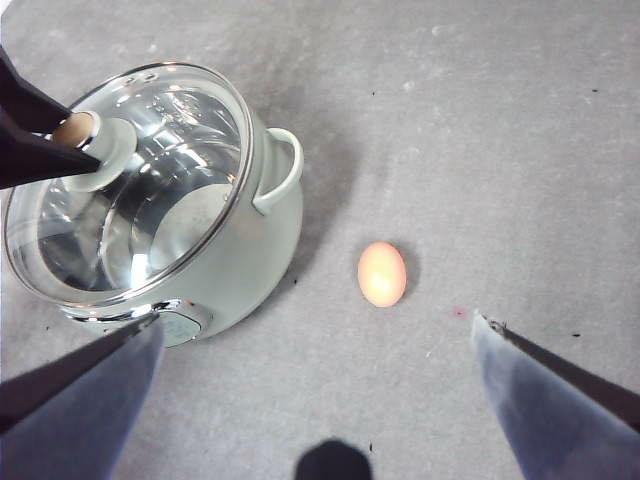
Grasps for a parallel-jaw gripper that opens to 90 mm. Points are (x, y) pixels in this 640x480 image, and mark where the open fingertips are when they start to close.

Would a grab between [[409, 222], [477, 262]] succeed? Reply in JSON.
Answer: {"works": false, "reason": "misses"}

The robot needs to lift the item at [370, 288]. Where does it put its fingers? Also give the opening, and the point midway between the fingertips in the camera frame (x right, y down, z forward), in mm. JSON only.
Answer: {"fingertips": [[351, 281], [419, 277]], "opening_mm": 62, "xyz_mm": [52, 37, 412]}

